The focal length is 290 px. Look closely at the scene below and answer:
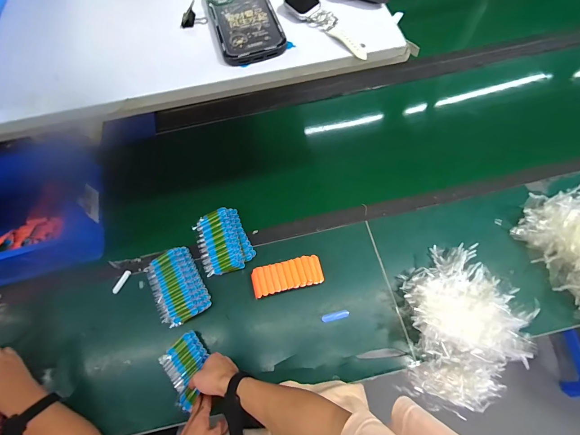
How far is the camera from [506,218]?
2.457 feet

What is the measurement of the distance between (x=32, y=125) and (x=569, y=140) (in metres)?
1.504

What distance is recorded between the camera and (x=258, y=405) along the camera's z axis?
1.446 feet

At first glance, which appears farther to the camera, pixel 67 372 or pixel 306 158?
pixel 306 158

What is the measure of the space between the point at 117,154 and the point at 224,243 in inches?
17.48

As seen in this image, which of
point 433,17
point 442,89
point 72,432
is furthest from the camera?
point 442,89

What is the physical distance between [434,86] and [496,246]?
129.5cm

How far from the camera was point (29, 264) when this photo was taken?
0.768 metres

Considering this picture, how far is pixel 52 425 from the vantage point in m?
0.597

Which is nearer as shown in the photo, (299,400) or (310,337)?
(299,400)

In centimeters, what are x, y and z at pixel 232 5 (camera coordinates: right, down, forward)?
(-7.7, -28.6, 39.2)

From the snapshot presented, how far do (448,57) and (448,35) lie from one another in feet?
1.390

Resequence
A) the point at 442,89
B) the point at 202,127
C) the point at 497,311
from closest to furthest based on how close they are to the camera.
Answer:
the point at 497,311 < the point at 202,127 < the point at 442,89

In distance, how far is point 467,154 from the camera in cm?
131.2

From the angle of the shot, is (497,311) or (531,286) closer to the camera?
(497,311)

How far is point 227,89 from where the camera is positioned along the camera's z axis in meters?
0.380

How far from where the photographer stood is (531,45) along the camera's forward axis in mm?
984

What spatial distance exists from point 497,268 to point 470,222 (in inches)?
5.05

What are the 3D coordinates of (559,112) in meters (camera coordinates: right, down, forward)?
(0.974, -0.382, 1.051)

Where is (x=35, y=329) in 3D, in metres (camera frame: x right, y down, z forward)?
(-0.630, 0.276, 0.718)

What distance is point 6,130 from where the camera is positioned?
369mm

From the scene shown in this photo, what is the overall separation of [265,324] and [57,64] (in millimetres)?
627

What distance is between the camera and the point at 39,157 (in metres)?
0.853
